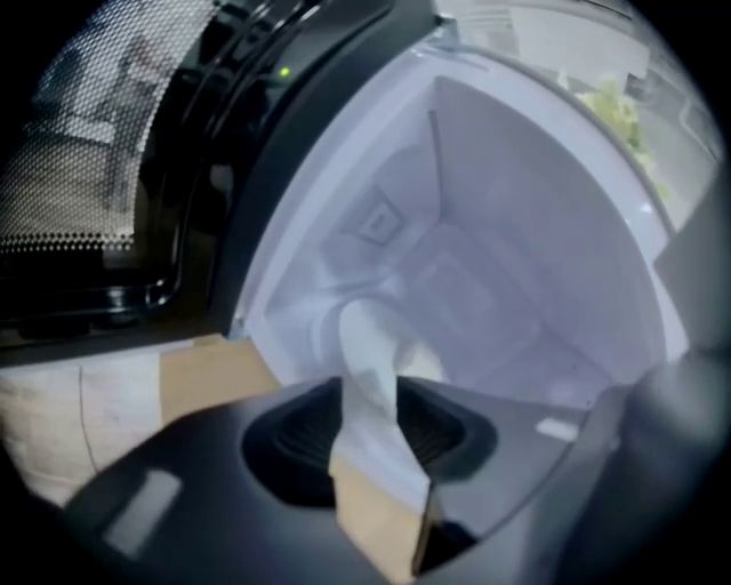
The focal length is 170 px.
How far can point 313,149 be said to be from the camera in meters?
0.063

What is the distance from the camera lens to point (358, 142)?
6.3 cm

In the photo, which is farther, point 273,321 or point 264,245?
point 273,321

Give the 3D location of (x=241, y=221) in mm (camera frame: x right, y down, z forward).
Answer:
(-58, -32, 66)

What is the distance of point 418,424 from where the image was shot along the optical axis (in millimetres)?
68

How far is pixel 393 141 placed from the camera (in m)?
0.069

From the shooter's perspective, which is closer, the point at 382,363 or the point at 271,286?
the point at 271,286

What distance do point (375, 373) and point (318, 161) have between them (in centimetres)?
13.6

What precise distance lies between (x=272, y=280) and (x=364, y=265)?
0.148 m

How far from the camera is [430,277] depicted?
29.8cm

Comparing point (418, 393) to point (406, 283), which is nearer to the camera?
point (418, 393)

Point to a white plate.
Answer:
(369, 331)

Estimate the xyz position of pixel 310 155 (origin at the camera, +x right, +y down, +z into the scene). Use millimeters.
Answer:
(-26, -62, 65)

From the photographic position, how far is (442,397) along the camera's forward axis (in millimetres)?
62

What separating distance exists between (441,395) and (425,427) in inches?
0.70

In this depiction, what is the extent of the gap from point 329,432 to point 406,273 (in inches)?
10.91

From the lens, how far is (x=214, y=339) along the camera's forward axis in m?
0.101

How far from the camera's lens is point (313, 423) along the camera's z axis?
0.067 metres
